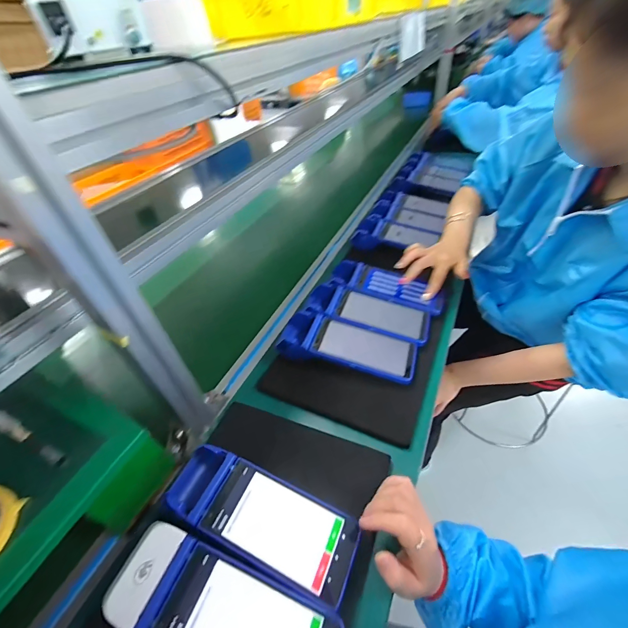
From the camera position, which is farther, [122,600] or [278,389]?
[278,389]

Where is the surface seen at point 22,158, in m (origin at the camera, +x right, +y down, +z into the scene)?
(-0.193, -0.103, 0.207)

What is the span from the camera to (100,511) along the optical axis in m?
0.34

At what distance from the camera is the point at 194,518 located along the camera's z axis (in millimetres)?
336

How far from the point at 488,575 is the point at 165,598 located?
31.0 centimetres

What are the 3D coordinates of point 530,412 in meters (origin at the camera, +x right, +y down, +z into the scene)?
(0.824, 0.375, 1.193)

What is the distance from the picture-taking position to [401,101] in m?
1.84

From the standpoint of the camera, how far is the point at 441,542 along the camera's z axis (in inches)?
13.51

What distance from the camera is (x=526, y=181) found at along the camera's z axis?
60.0 cm

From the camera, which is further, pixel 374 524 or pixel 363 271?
pixel 363 271

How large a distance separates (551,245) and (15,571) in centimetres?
82.5

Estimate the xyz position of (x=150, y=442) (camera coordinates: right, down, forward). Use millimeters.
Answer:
(-200, 157, 383)

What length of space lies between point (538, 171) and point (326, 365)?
0.52 meters

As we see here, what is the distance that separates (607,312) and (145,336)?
64.8 centimetres

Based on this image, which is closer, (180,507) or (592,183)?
(180,507)

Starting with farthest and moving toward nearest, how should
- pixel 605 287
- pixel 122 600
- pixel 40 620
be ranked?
pixel 605 287, pixel 40 620, pixel 122 600

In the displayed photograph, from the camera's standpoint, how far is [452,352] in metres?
0.81

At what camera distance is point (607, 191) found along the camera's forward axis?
480mm

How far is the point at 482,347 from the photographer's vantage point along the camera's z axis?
0.76 m

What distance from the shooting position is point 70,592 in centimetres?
35.0

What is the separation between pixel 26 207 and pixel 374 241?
61.2 centimetres

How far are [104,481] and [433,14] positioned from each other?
1833mm

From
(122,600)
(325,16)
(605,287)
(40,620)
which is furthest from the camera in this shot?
(325,16)
